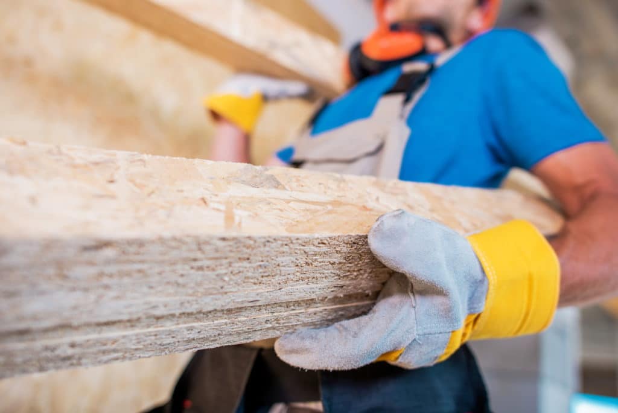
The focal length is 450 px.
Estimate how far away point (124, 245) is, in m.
0.28
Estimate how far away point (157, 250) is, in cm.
28.6
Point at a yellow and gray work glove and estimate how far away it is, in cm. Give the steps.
Pixel: (438, 297)
Endpoints: (277, 354), (554, 255)
Size in the image = sqrt((554 - 277)^2 + (354 - 255)^2) = 294 px
Actual size ≈ 25.5 cm
Depth = focal length * actual size / size in the image = 450 * 25.5 / 294 = 39.0 cm
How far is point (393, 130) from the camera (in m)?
0.56
